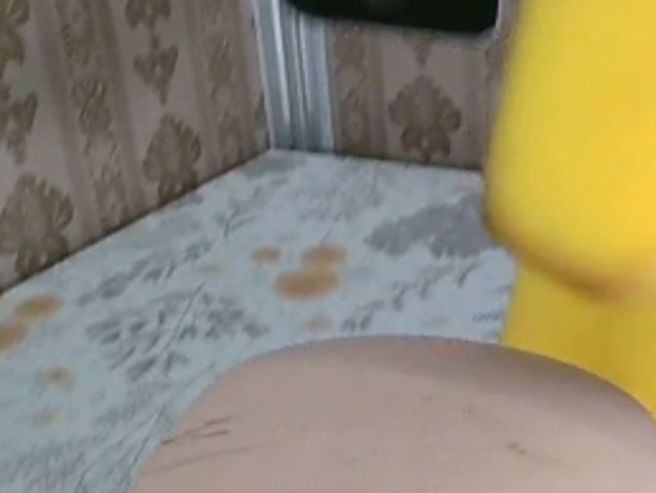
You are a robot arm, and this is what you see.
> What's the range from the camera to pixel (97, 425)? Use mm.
Approximately 476 millimeters.
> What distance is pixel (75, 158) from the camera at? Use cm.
Approximately 68.7 centimeters.
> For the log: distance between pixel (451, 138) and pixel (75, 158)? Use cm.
Approximately 30.7 centimeters.
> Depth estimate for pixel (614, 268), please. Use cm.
Approximately 7.5 centimeters.
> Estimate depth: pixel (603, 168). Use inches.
Approximately 2.9 inches.
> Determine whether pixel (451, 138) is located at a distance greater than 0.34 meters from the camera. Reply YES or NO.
YES.
